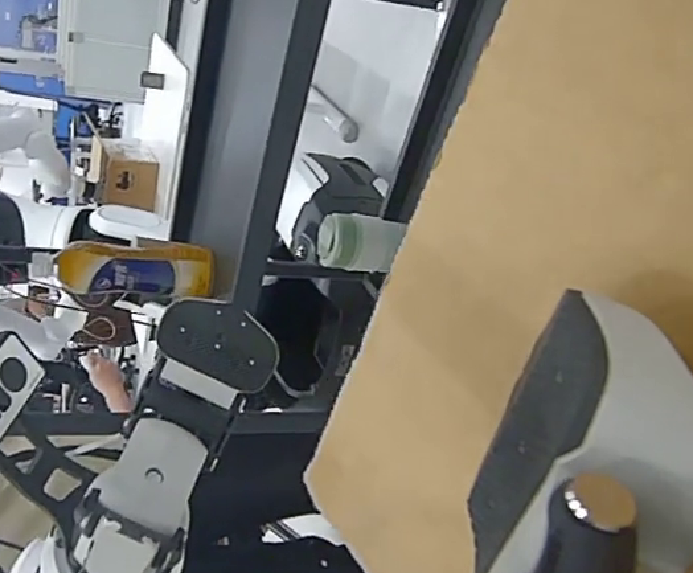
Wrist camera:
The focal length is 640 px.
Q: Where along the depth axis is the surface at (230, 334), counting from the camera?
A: 29.4 centimeters
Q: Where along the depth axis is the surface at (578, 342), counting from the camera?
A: 9.3 centimeters
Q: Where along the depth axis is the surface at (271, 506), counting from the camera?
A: 91.8 centimeters
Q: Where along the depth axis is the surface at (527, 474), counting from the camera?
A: 8.6 centimeters
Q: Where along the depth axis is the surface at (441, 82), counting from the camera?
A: 92.3 centimeters
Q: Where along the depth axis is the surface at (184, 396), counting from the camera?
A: 30.2 centimeters
